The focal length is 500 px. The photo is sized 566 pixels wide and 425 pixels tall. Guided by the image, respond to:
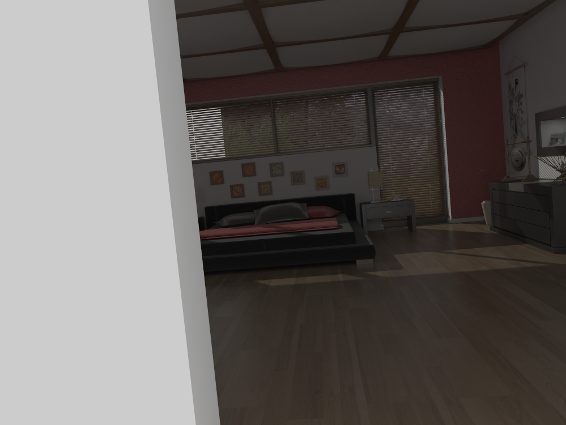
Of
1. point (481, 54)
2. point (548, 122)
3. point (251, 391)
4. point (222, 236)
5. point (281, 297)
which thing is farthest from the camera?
point (481, 54)

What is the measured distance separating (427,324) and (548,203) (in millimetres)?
2432

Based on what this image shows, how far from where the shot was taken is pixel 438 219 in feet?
24.5

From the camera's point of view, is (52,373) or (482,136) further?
(482,136)

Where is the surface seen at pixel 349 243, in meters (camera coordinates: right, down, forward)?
(0.66, 0.31, 5.00)

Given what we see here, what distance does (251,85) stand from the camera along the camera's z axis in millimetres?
7313

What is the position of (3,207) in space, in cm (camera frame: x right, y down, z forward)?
(-58, -1, 104)

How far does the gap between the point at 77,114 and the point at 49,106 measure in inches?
2.5

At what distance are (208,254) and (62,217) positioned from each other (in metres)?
4.12

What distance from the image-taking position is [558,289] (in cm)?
340

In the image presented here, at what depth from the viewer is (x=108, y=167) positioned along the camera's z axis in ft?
3.33

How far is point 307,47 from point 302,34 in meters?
0.65

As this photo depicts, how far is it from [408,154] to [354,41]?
2302 millimetres

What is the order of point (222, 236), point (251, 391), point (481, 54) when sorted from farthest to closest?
point (481, 54), point (222, 236), point (251, 391)

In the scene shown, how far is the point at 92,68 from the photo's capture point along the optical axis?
39.3 inches

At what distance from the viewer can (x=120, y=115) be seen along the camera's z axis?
1.00m

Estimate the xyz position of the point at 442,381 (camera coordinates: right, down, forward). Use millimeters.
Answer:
(688, 729, 2166)

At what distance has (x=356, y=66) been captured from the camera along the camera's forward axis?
7.18 metres

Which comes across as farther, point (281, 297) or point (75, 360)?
point (281, 297)

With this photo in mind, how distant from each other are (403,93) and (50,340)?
6960 mm

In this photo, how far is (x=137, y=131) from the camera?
100 cm

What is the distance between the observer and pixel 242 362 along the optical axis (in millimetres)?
2607

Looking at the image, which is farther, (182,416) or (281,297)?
(281,297)
